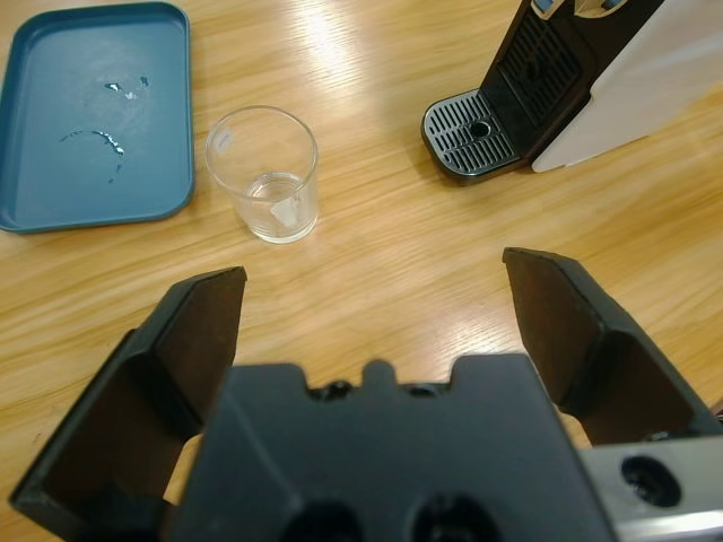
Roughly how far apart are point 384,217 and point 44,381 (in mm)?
300

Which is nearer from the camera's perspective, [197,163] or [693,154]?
[197,163]

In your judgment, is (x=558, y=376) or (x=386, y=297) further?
(x=386, y=297)

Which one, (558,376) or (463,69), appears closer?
(558,376)

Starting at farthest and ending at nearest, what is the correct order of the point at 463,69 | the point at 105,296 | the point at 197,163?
1. the point at 463,69
2. the point at 197,163
3. the point at 105,296

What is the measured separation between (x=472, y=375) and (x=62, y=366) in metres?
0.32

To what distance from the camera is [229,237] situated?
290 mm

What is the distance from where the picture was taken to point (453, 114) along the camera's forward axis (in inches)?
12.37

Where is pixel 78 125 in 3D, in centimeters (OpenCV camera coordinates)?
(-26.1, -15.0, 29.5)

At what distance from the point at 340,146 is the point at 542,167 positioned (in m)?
0.20

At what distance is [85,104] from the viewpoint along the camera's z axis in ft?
0.99

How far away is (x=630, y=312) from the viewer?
12.44 inches

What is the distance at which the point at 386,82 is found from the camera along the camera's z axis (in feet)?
1.14

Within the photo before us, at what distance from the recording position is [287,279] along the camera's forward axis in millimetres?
287

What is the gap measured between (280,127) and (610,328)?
25.3cm

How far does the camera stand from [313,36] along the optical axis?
351 millimetres

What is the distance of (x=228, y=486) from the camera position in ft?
0.14

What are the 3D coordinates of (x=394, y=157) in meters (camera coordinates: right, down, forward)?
(0.025, -0.132, 0.328)

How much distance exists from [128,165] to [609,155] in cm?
47.4

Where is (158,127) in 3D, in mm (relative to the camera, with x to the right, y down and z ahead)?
(-191, -151, 303)

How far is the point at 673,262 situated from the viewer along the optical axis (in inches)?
13.17

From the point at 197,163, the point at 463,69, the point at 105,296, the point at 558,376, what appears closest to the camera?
the point at 558,376

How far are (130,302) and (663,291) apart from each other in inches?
19.02
